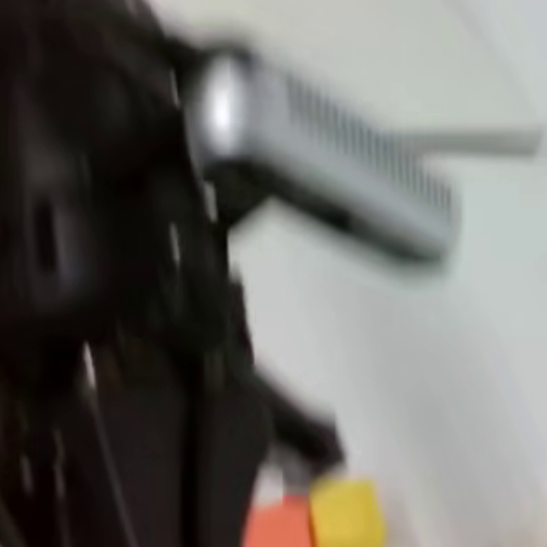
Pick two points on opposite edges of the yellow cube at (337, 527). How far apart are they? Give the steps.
True size ≈ 3.8 cm
Endpoints: (312, 529), (384, 526)
Size in pixels = √((384 − 312)² + (529 − 526)²) = 72 px
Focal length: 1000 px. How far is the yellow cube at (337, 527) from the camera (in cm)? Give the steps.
Distance = focal length × true size ÷ size in pixels = 1000 × 3.8 ÷ 72 = 52.8 cm
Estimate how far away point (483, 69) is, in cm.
104.5
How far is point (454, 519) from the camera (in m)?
0.59
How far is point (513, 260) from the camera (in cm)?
80.7
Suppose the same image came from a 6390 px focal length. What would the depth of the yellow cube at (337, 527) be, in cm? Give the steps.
Distance = focal length × true size ÷ size in pixels = 6390 × 3.8 ÷ 72 = 337.2 cm
